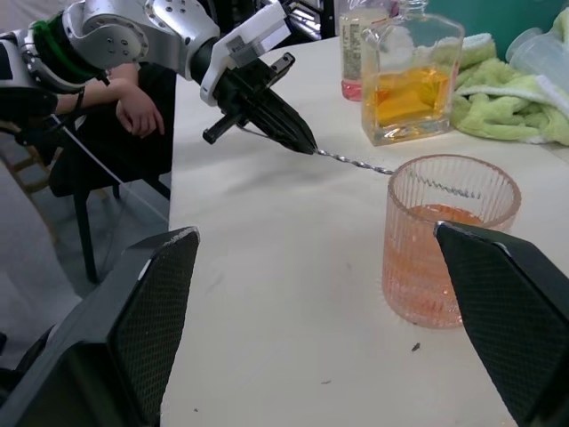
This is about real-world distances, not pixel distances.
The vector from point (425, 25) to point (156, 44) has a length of 26 cm.
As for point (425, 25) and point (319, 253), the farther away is point (425, 25).
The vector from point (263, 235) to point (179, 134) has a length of 24 cm.
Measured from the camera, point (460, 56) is 35 cm away.
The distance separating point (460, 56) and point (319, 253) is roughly 25 cm.
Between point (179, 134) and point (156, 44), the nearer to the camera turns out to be point (156, 44).
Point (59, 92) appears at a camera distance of 36 cm.
